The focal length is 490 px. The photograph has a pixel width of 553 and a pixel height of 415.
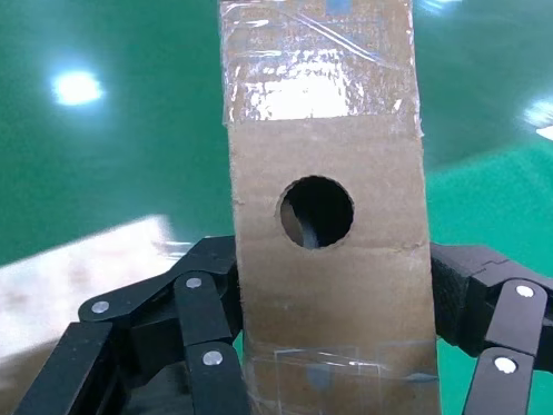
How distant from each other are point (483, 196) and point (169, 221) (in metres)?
0.472

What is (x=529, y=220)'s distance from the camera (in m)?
0.722

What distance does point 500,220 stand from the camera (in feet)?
2.361

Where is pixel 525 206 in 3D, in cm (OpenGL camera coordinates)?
(38.5, 0.2, -73.3)

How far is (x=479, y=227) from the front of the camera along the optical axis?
714 mm

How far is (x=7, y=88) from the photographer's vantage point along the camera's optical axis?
730 millimetres

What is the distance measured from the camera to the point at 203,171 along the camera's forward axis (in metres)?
0.710

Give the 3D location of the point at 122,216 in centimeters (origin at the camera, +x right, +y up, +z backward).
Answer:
(-21.2, -1.2, -67.8)

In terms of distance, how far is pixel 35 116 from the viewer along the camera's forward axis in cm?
71.8

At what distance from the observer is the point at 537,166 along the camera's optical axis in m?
0.764

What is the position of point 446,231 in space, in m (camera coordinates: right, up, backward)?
(0.253, -0.036, -0.709)

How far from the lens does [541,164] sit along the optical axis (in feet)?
2.510

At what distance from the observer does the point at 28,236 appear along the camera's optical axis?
0.658 m
